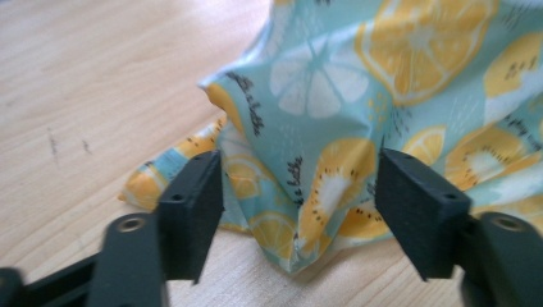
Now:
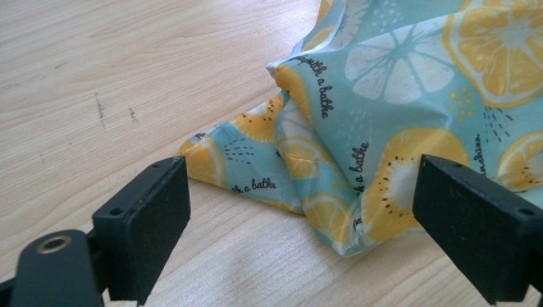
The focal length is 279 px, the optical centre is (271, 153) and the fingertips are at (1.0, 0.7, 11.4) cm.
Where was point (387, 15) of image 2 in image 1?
[309, 23]
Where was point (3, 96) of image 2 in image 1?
out of view
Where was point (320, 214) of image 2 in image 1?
[266, 232]
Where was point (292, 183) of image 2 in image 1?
[238, 203]
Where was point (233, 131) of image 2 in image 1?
[177, 157]
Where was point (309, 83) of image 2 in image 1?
[238, 101]
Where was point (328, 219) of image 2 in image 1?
[273, 236]
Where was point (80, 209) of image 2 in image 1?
[31, 252]
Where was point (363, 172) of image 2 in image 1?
[300, 185]
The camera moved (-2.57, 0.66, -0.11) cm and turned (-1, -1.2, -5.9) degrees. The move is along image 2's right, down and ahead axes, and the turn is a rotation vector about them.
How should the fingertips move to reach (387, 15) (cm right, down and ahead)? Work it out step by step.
In image 1: (309, 23)
Lens distortion: small
Without the rotation = (309, 23) rotated by (1, 1.2, 5.9) degrees = (329, 22)
Disparity in x = 329 - 387 = -58 px
Pixels from centre = 329 - 271 = 58 px
Depth = (focal length * move right - pixels from centre * move ahead) / disparity = (279 * (-2.57) - 58 * (-0.11)) / (-58) = (-717.03 - (-6.38)) / (-58) = -710.65 / (-58) = 12.3 cm
Right of the camera = (x - centre x) * depth / focal length = (387 - 271) * 12.3 / 279 = 5.1 cm
Down from the camera = (y - centre y) * depth / focal length = (15 - 153) * 12.3 / 279 = -6.1 cm
Offset = (right, down, depth) - fingertips = (5.1, -6.1, 12.3) - (1.0, 0.7, 11.4) = (4.1, -6.8, 0.9) cm
Between the fingers? no
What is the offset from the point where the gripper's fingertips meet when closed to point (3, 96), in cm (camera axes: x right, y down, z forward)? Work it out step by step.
In image 1: out of view, so can't triangulate
Depth by eye: about 22.0 cm
Right of the camera: about -21.4 cm
Down from the camera: about -4.6 cm
Offset = (right, down, depth) - fingertips = (-21.4, -4.6, 22.0) - (1.0, 0.7, 11.4) = (-22.4, -5.3, 10.6) cm
Between the fingers? no
